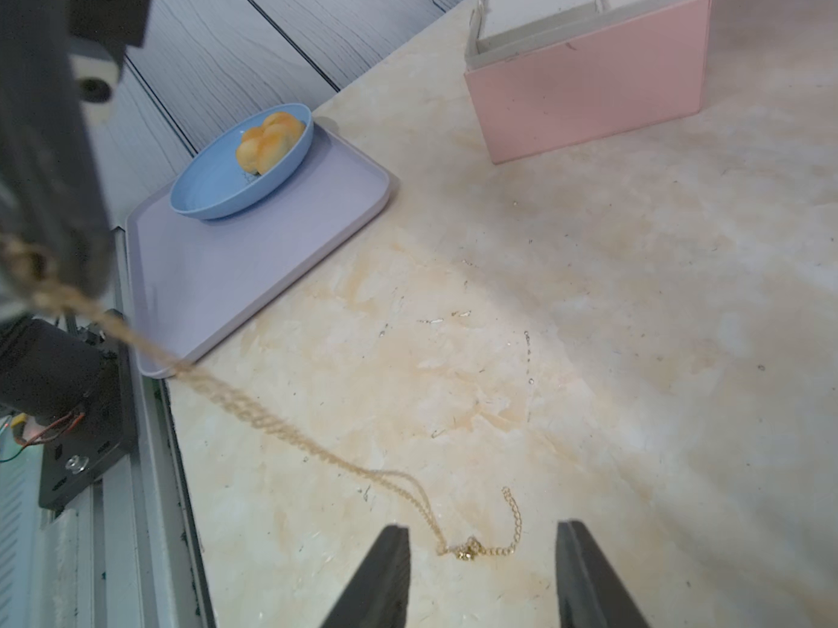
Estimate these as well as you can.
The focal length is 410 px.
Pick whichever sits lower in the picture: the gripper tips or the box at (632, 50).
The gripper tips.
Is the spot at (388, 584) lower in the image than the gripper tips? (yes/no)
Yes.
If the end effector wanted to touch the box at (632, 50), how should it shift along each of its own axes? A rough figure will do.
10 cm right; 11 cm up; 26 cm forward.
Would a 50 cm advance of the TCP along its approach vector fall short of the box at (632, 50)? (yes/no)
No.
